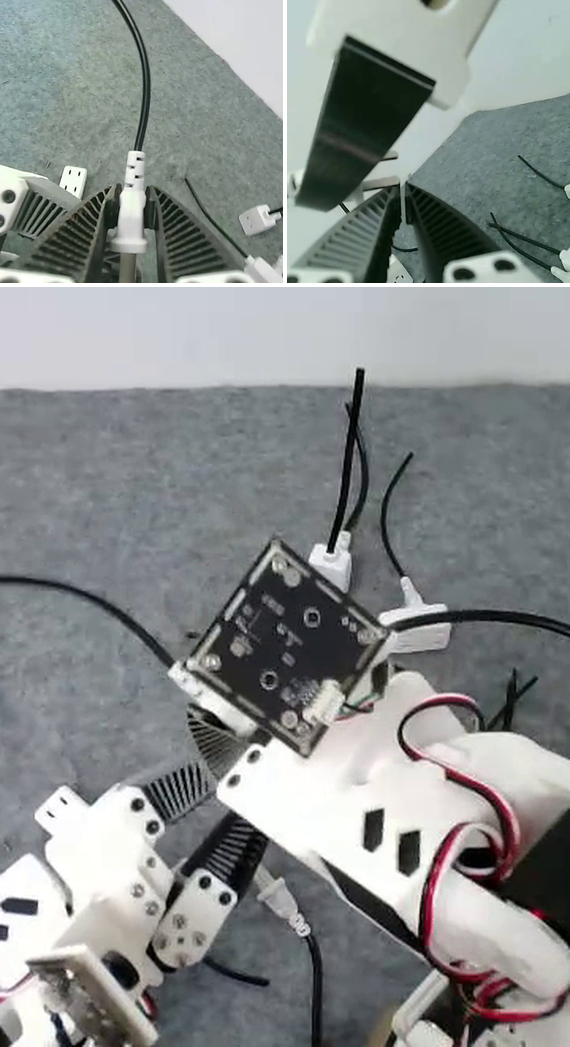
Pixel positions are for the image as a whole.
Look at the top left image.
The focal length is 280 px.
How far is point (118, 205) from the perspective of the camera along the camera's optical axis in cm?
11.7

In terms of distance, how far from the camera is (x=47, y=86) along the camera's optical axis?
1.486ft

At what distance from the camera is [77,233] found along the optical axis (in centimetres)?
9.1

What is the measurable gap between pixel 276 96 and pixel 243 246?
0.940 ft

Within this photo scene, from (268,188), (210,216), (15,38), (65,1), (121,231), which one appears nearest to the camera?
(121,231)

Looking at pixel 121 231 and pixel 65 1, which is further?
pixel 65 1

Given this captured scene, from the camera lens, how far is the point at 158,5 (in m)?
0.63

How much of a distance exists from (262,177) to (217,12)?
0.33 m

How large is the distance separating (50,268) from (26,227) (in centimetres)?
5.0

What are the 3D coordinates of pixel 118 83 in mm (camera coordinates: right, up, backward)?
(-40, 101, -484)

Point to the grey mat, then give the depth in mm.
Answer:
[23,67], 464 mm

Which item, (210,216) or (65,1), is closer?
(210,216)

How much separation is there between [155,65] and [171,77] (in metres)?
0.04

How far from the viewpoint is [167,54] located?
21.54 inches

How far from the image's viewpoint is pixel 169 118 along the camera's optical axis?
1.528 feet

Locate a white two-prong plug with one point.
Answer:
[130, 230]

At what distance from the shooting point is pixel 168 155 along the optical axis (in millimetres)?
428

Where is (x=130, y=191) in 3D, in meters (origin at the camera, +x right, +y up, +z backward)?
(-0.005, -0.021, -0.120)

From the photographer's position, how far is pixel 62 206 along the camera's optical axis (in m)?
0.12
